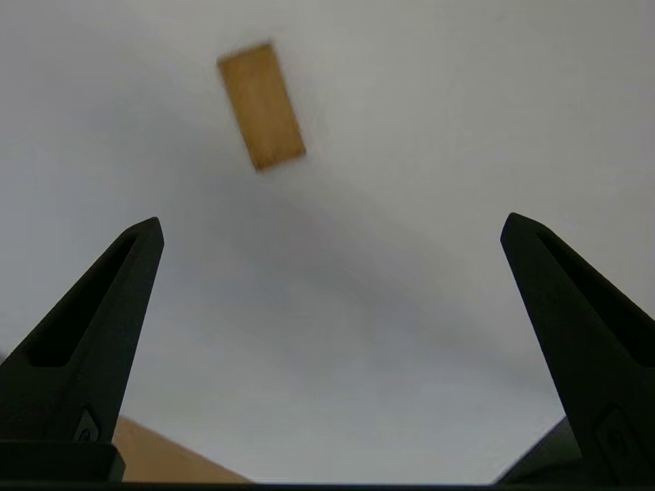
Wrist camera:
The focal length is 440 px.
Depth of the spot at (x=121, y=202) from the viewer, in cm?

27.8 cm

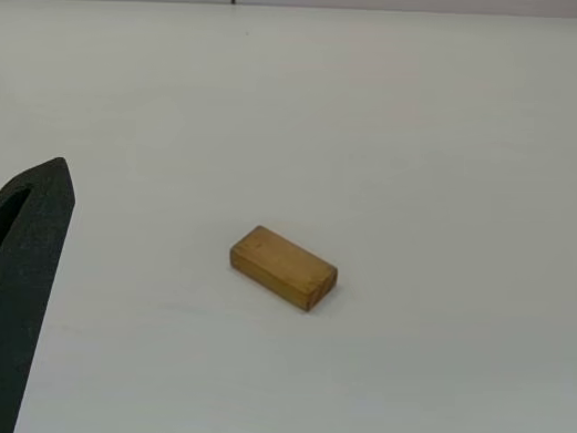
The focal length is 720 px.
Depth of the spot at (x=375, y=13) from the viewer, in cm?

70.8 cm

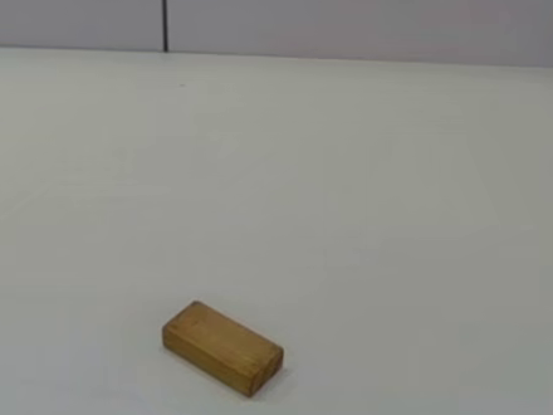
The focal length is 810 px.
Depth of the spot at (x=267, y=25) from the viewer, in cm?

70.6 cm

